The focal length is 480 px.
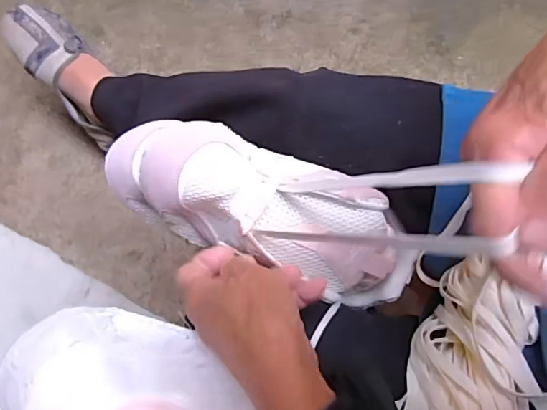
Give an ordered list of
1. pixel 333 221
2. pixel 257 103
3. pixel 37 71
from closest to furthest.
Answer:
pixel 333 221 → pixel 257 103 → pixel 37 71

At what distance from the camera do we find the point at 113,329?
305 mm

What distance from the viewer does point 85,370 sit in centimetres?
30.2

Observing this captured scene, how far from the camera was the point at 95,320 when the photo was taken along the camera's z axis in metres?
0.305

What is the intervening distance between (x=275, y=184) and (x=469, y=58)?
0.577 metres

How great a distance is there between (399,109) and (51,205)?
554 mm

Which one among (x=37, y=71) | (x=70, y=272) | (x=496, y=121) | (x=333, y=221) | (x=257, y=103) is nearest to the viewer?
(x=496, y=121)

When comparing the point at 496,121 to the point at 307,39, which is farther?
the point at 307,39

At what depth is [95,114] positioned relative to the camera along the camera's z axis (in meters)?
0.643

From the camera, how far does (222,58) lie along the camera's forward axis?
0.772 metres

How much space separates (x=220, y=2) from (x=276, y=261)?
23.19 inches

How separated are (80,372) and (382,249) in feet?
0.724

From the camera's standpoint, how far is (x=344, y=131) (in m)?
0.365

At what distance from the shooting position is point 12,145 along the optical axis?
74.4cm

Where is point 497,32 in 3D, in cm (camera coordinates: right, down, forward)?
(36.8, -28.3, 79.1)

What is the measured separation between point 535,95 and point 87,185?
0.644 meters

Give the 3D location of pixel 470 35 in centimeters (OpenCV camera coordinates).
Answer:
(32.2, -27.7, 78.7)

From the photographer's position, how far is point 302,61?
0.774 metres

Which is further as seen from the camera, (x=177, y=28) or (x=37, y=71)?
(x=177, y=28)

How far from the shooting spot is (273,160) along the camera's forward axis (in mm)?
381

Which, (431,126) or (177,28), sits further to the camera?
(177,28)

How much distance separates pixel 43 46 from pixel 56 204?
0.752 feet

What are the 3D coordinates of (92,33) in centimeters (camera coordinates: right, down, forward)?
(-28.7, -27.4, 76.6)
